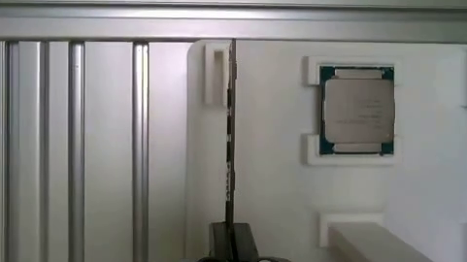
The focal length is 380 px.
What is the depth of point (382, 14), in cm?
24.3
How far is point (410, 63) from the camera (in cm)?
23.3
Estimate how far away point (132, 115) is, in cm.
23.3
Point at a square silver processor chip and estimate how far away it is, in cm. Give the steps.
Position in the image: (359, 106)
Opposite edges: (322, 113), (394, 115)
Span in the image = sqrt((394 - 322)**2 + (115 - 113)**2) = 72 px
True span ~ 4.2 cm
Distance from the camera = focal length * true span / span in the image = 380 * 4.2 / 72 = 22.2 cm
